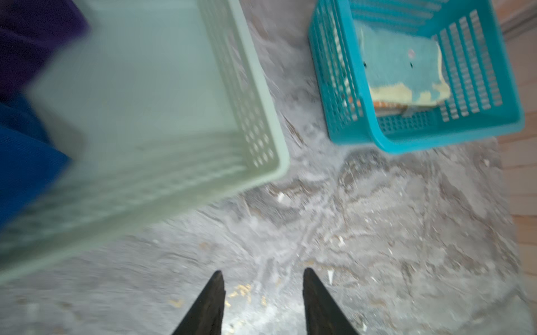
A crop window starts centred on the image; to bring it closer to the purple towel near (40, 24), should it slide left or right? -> Left
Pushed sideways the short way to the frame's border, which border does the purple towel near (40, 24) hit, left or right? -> Left
